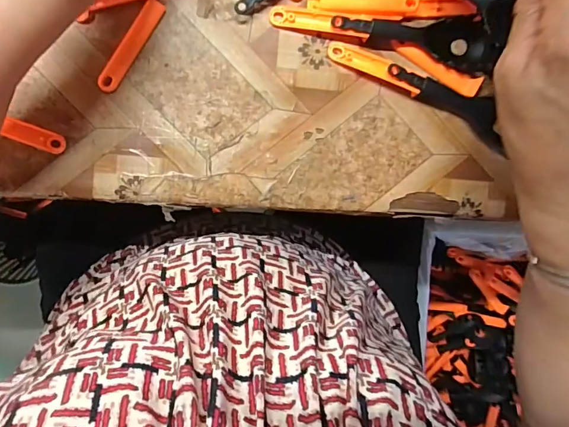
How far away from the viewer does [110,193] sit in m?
0.308

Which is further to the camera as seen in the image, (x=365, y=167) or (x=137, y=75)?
(x=365, y=167)

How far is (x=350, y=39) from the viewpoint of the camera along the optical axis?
1.076 feet

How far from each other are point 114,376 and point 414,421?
15.3 centimetres

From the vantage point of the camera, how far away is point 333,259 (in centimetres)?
45.3

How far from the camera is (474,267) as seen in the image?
679 mm

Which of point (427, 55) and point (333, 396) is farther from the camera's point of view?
point (427, 55)

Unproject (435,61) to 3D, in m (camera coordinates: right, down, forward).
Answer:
(0.116, -0.119, 0.333)

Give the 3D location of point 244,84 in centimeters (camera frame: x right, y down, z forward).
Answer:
(-3.2, -9.9, 31.7)

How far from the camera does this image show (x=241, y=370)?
238 mm

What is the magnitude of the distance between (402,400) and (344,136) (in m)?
0.187

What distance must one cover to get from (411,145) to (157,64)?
207 mm

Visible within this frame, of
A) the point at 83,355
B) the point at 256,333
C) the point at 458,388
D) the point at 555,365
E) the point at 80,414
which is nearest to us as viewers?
the point at 80,414

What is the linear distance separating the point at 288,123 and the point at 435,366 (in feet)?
2.035

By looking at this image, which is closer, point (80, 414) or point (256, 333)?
point (80, 414)

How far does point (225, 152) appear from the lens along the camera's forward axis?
31.8 centimetres

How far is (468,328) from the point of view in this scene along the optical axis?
0.667 m

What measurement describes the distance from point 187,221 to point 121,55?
0.182 metres

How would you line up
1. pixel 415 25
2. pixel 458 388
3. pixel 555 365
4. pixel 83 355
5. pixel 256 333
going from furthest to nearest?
pixel 458 388
pixel 415 25
pixel 555 365
pixel 256 333
pixel 83 355

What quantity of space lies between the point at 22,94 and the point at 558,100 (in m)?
0.336

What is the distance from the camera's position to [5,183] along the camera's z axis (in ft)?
0.961

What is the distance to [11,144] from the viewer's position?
11.45 inches

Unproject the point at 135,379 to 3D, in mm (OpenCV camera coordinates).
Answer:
(-75, 82, 212)
